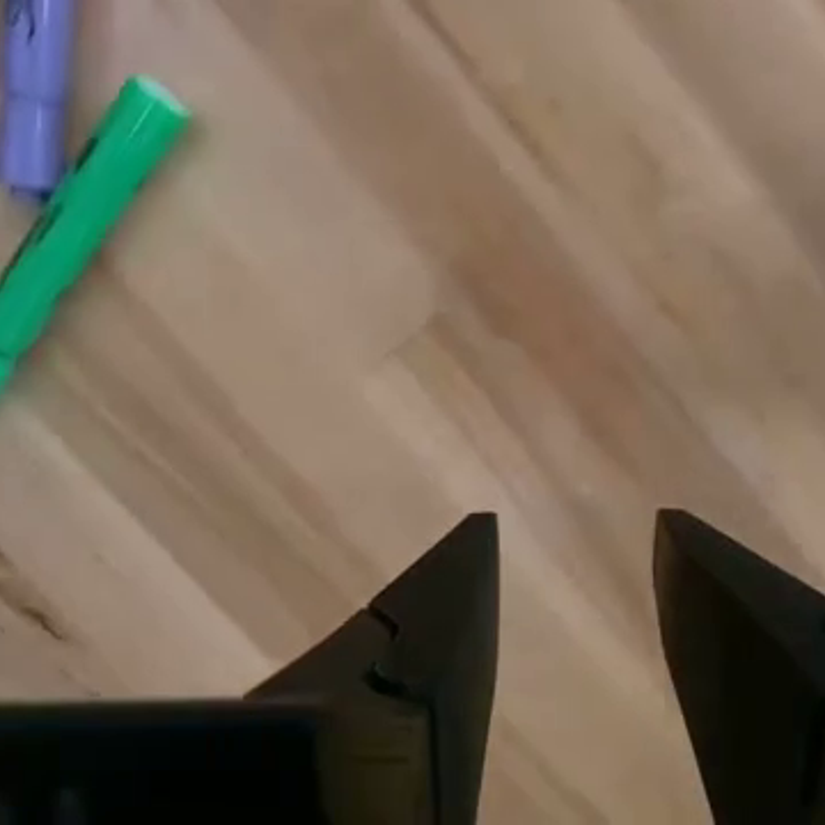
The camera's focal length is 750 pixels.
To drag the green marker seen at 145,122 toward the centre of the photo, which way should it be pulled, left or right?
right
A stop to keep the purple marker seen at 28,101 from being dragged toward the gripper should go on which side of the purple marker seen at 28,101, right or left, in the camera's view?
right
